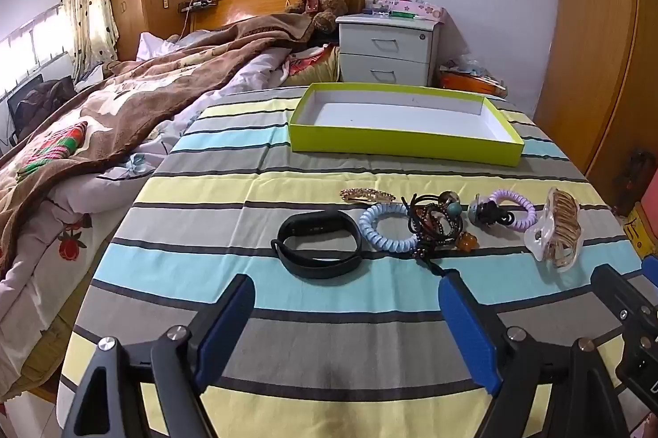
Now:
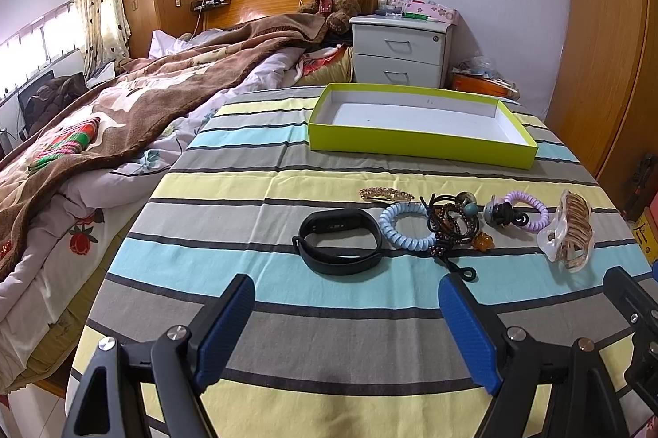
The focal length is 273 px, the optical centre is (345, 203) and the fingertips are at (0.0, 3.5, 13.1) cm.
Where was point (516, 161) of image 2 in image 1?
[503, 158]
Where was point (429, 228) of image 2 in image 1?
[410, 229]
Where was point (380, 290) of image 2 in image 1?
[361, 293]
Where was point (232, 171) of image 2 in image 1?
[214, 174]
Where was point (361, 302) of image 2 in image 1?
[341, 306]
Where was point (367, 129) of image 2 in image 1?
[350, 128]
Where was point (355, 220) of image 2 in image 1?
[336, 222]
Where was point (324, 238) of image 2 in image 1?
[304, 241]
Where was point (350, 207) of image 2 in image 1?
[331, 208]
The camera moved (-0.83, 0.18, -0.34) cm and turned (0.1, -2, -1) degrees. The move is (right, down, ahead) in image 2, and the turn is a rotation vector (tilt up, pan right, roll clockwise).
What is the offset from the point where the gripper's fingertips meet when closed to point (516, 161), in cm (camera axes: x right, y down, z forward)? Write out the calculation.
In image 1: (503, 158)
Lens distortion: too large to triangulate
Depth by eye: about 28.0 cm
Right of the camera: about 20.7 cm
Down from the camera: about -5.1 cm
Offset = (right, down, depth) - fingertips = (20.7, -5.1, 28.0) - (0.0, 3.5, 13.1) = (20.7, -8.6, 14.9) cm
Between the fingers? no
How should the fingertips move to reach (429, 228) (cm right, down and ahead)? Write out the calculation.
In image 1: (410, 229)
Lens distortion: small
Without the rotation = (410, 229) rotated by (-0.1, 2, 1) degrees = (420, 231)
Parallax in x = 420 - 429 = -9 px, too small to triangulate
Depth by eye: about 19.9 cm
Right of the camera: about 6.4 cm
Down from the camera: about 1.9 cm
Offset = (right, down, depth) - fingertips = (6.4, 1.9, 19.9) - (0.0, 3.5, 13.1) = (6.4, -1.6, 6.8) cm
Between the fingers? no
